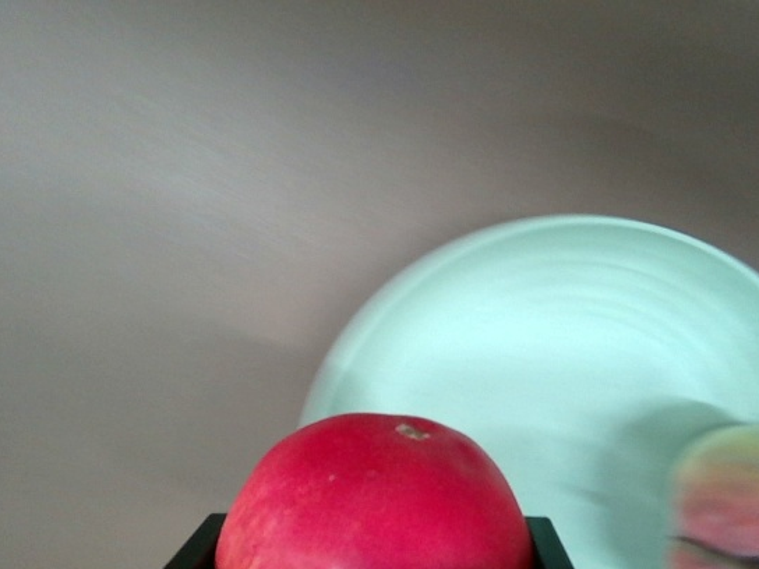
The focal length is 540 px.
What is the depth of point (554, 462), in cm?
24.1
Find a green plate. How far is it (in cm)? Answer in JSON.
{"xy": [581, 342], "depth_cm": 23.6}
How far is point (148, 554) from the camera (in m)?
0.256
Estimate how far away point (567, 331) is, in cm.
23.6
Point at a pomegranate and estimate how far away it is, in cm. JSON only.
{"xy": [374, 544], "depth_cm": 11.3}
